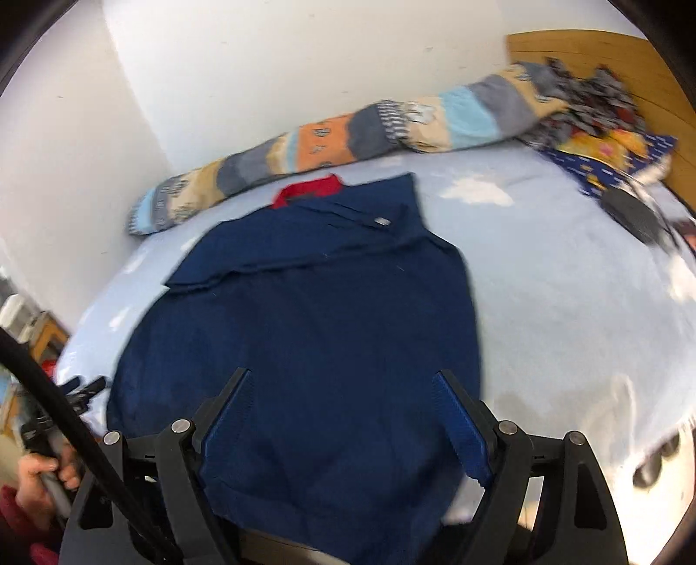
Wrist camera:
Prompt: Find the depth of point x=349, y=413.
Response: 20.5 centimeters

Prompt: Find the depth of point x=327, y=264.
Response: 35.5 centimeters

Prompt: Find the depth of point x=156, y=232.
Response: 98.8 centimeters

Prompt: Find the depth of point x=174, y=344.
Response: 33.6 centimeters

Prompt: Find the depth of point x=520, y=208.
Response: 31.9 centimeters

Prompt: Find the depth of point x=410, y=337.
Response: 23.4 centimeters

